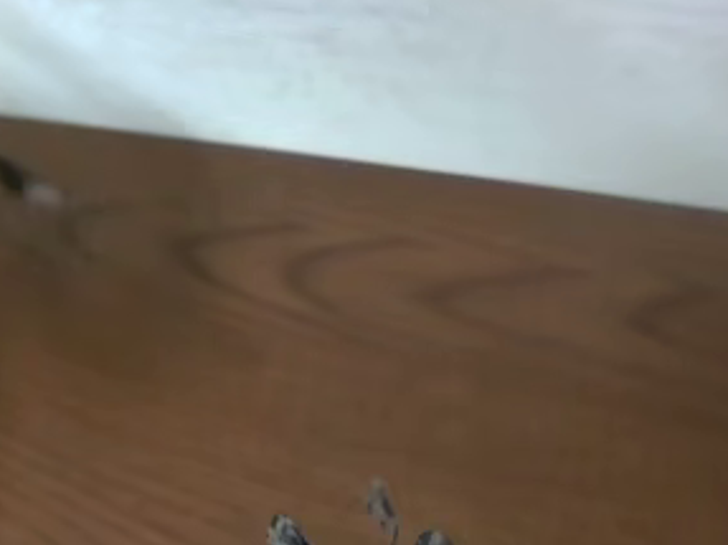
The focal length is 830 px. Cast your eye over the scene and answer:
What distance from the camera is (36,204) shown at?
68.4 centimetres

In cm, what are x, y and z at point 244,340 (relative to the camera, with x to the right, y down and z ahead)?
(-8.3, 4.8, 56.7)

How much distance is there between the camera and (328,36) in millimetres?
545

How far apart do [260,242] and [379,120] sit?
0.124 metres

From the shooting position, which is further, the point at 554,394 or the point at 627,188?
the point at 627,188

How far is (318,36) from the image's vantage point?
1.801 feet

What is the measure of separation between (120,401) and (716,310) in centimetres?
39.3

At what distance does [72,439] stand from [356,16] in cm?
33.5

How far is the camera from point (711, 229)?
548 millimetres

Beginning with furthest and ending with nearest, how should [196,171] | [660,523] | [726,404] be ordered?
[196,171] → [726,404] → [660,523]

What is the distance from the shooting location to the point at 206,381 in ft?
1.815

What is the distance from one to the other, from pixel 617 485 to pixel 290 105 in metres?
0.348

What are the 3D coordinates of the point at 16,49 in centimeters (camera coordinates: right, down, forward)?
(-28.5, -18.2, 67.4)

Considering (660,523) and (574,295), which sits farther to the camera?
(574,295)

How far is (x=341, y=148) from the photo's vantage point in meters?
0.637

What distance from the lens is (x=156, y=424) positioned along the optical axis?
0.541m

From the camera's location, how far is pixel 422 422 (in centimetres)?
50.7

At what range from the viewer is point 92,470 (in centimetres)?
53.0

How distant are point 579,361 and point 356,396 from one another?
141 mm

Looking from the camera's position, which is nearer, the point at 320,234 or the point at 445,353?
the point at 445,353

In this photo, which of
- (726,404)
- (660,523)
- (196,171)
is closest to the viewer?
(660,523)

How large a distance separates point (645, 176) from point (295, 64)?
0.248 metres

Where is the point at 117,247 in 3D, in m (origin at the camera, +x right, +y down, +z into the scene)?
(-0.192, -0.019, 0.638)
